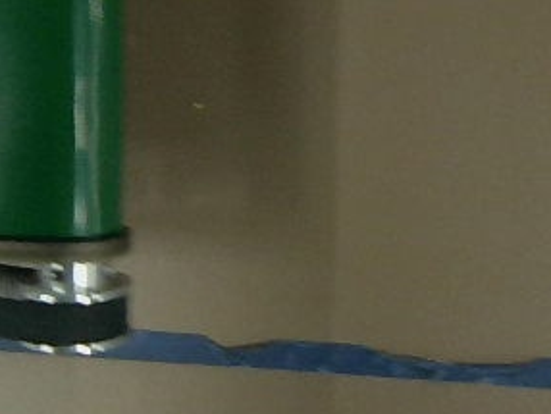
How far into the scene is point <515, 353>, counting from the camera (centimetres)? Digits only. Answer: 28.2
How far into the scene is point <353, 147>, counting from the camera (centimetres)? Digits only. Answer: 28.1
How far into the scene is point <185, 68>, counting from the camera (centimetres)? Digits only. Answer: 28.7
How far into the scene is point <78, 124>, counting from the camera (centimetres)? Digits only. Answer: 22.6
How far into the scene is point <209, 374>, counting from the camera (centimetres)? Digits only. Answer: 30.5
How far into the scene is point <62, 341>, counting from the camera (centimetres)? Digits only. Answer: 23.6
